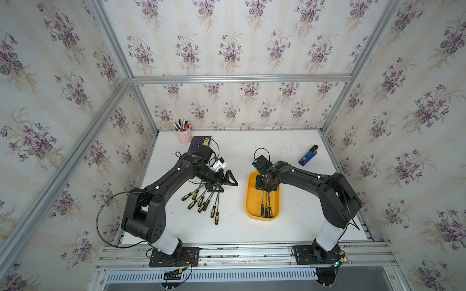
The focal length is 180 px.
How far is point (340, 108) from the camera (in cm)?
109.9
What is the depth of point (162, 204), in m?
0.445
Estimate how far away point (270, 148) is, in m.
1.135
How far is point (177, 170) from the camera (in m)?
0.558
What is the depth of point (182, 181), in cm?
56.3
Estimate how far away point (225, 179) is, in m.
0.705
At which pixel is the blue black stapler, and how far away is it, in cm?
(312, 151), 105.7 cm
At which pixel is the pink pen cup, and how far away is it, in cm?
(183, 129), 105.2 cm
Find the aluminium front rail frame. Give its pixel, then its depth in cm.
(369, 255), 76.6 cm
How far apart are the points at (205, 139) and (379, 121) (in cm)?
93.5
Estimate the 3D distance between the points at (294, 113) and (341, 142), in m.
0.343
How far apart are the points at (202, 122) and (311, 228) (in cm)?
89.4
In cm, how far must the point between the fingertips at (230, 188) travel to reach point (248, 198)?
16.8
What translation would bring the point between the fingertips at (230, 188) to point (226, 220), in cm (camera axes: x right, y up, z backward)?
-2.2, -16.5, -4.7
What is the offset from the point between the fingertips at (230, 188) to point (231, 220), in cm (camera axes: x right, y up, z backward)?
0.4, -16.9, -5.9
